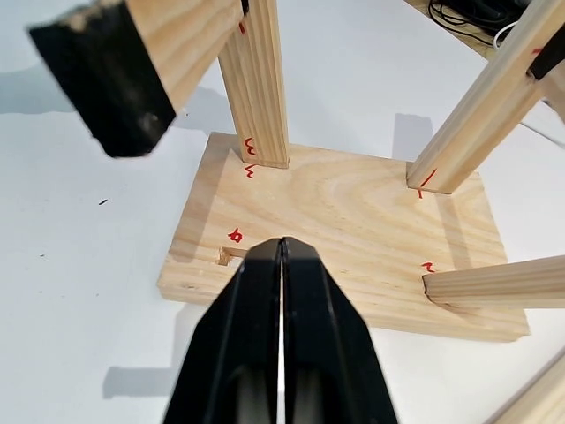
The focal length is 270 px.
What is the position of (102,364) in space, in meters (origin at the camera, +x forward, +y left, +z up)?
(0.157, 0.105, -0.080)

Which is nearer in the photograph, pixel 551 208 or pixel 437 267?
pixel 437 267

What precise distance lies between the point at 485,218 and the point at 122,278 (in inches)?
10.54

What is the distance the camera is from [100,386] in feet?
0.499

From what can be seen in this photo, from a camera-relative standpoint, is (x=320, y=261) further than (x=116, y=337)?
No

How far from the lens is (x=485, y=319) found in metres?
0.169

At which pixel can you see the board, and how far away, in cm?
[353,221], 19.3 cm

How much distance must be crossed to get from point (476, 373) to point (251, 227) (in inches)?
6.97

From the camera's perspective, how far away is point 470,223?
0.202 meters

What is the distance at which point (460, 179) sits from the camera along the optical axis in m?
0.200

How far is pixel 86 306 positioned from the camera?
17.1 cm

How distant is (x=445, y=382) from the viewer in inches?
6.72

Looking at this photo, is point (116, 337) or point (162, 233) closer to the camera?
point (116, 337)

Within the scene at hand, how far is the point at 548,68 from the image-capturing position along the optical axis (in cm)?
12.9

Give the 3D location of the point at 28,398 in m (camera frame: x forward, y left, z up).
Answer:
(0.145, 0.141, -0.095)

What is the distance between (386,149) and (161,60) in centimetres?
24.0

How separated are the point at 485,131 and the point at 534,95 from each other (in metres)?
0.028

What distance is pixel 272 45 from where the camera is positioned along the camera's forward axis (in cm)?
14.0
